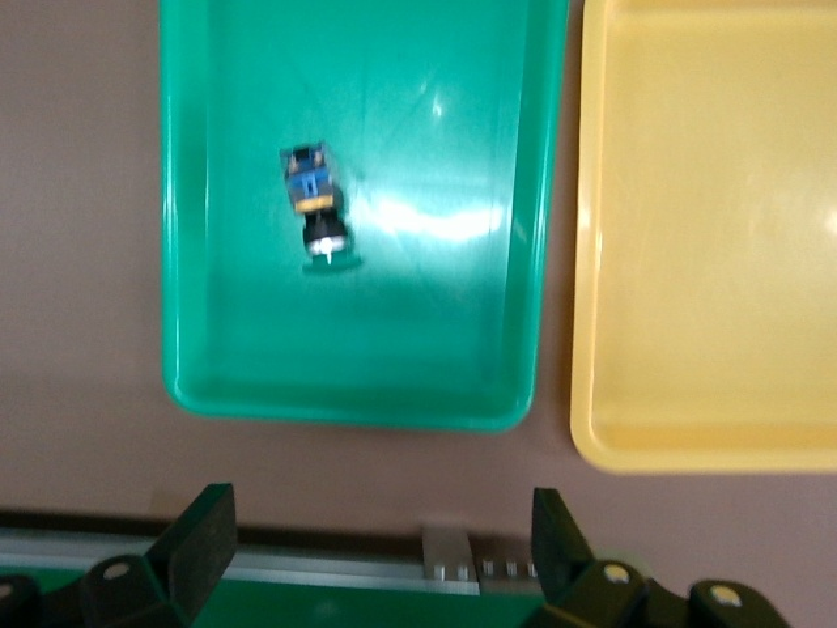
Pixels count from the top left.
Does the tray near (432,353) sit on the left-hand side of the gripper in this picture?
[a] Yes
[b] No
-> [b] No
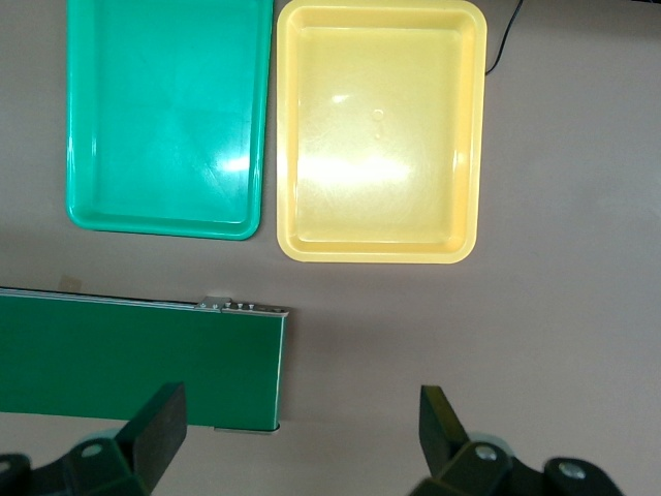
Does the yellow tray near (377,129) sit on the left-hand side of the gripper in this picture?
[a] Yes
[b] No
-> [b] No
